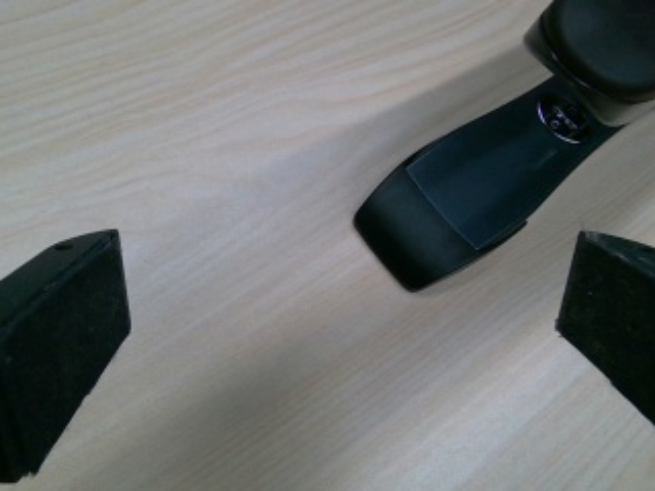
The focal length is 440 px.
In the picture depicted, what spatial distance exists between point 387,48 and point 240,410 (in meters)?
0.177

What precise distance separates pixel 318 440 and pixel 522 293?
0.327 feet

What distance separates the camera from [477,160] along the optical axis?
0.595 feet

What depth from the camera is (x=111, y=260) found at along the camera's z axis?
8.2 cm

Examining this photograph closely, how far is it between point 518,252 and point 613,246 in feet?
0.357

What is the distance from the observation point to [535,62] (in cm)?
23.5

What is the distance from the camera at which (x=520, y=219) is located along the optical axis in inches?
6.97

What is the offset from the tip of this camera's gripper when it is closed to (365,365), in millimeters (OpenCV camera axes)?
(7, 35, 43)

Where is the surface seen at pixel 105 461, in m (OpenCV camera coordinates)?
(-0.066, 0.064, 0.129)

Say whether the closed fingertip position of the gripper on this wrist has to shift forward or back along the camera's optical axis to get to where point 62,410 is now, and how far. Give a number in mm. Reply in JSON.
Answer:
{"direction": "back", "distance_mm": 45}

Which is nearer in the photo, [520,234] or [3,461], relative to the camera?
[3,461]

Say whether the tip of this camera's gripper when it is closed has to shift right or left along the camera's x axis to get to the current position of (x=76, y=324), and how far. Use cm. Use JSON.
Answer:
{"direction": "left", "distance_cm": 4.8}

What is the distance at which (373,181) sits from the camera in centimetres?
18.6

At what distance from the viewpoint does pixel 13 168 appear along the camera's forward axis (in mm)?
155

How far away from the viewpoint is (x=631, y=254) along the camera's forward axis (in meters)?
0.080

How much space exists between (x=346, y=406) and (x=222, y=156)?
10.5cm

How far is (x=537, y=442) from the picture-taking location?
0.158 meters

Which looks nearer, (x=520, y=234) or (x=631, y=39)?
(x=631, y=39)

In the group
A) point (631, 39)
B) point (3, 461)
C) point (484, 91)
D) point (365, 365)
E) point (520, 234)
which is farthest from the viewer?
point (484, 91)

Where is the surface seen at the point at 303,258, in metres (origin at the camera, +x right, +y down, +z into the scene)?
(-0.009, 0.005, 0.166)

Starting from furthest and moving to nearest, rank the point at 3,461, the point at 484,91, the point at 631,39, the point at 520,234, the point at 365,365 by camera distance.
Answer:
the point at 484,91, the point at 520,234, the point at 365,365, the point at 631,39, the point at 3,461

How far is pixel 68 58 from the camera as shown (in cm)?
17.7

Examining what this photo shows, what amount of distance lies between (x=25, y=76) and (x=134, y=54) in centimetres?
4.3

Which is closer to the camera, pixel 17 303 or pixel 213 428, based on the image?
pixel 17 303

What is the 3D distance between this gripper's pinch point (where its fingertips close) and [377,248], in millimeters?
62

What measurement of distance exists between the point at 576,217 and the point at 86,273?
7.83 inches

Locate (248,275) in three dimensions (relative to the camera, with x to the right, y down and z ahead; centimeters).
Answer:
(-2.8, 1.1, 15.9)
